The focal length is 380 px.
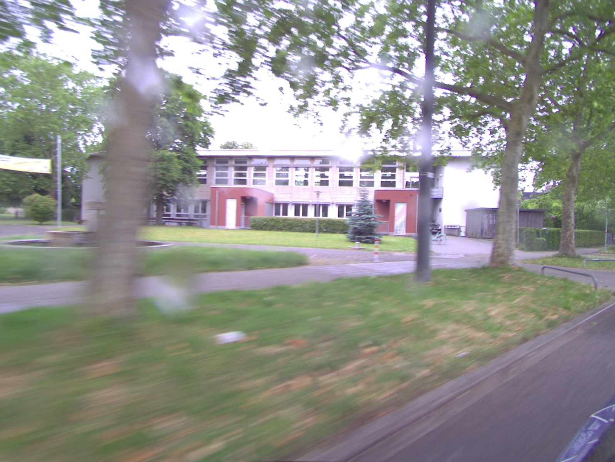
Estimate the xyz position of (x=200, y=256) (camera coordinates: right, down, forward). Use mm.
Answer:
(-3054, 708, 10790)

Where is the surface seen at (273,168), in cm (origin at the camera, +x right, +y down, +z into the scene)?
(-394, -682, 4315)

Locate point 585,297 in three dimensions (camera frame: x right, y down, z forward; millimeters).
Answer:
(5943, 1356, 8360)

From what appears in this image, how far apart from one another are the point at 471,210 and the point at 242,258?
29444 mm

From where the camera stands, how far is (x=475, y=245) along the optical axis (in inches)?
1033

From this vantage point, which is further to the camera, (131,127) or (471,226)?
(471,226)

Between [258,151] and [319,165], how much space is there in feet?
28.4

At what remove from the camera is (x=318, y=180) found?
52.3m

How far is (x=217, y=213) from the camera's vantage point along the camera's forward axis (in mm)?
36086

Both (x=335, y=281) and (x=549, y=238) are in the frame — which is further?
(x=549, y=238)

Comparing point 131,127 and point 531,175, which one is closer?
point 131,127

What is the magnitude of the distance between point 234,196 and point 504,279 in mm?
28964

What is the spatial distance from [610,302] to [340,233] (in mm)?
22870

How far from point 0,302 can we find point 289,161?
3829 cm

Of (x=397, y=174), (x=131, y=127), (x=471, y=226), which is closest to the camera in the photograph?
(x=131, y=127)

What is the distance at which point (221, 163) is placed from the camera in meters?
44.1

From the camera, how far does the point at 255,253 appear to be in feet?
40.7

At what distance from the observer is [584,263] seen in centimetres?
1651

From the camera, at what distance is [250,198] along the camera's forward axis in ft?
122

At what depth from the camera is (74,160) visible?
4100 centimetres

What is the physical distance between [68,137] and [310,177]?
26009mm

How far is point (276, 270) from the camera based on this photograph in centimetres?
1043

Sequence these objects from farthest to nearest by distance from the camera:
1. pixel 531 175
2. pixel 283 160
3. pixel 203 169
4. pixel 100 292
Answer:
1. pixel 283 160
2. pixel 203 169
3. pixel 531 175
4. pixel 100 292
